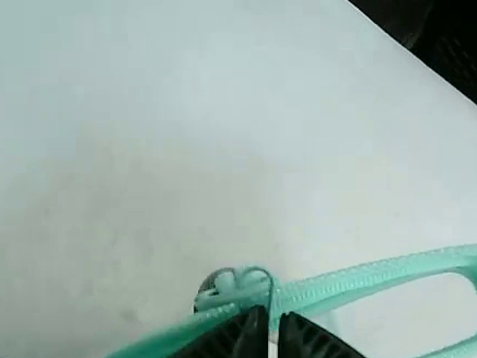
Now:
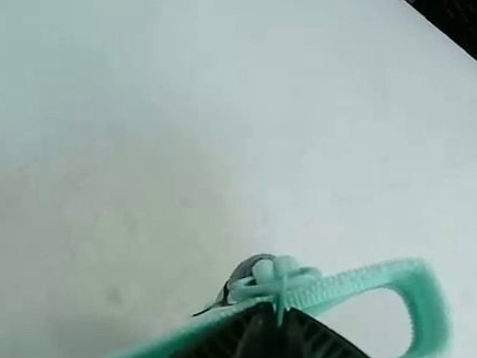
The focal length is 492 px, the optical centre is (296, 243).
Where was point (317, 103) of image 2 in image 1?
[309, 197]
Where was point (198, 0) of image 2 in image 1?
[211, 114]
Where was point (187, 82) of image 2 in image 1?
[200, 178]
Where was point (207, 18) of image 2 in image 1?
[218, 128]
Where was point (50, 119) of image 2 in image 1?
[81, 206]
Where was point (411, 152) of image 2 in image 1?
[390, 238]
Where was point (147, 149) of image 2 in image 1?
[162, 232]
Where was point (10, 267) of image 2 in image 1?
[32, 335]
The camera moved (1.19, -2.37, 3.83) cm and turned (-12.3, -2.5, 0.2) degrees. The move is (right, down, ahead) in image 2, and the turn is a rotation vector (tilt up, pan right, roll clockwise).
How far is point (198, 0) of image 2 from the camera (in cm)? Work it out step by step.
Same point in image 1: (211, 114)
Lens distortion: small
Corrected for the turn = (211, 114) rotated by (12.3, 2.5, -0.2) degrees = (226, -6)
Disparity in x = 226 - 198 = 28 px
Pixels from centre = 226 - 296 = -70 px
Depth = (focal length * move right - pixels from centre * move ahead) / disparity = (492 * 1.19 - (-70) * 3.83) / 28 = (585.48 - (-268.1)) / 28 = 853.58 / 28 = 30.5 cm
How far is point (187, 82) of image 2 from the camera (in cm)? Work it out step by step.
Same point in image 1: (200, 178)
Lens distortion: small
Corrected for the turn = (200, 178) rotated by (12.3, 2.5, -0.2) degrees = (217, 67)
Disparity in x = 217 - 187 = 30 px
Pixels from centre = 217 - 296 = -79 px
Depth = (focal length * move right - pixels from centre * move ahead) / disparity = (492 * 1.19 - (-79) * 3.83) / 30 = (585.48 - (-302.57)) / 30 = 888.05 / 30 = 29.6 cm
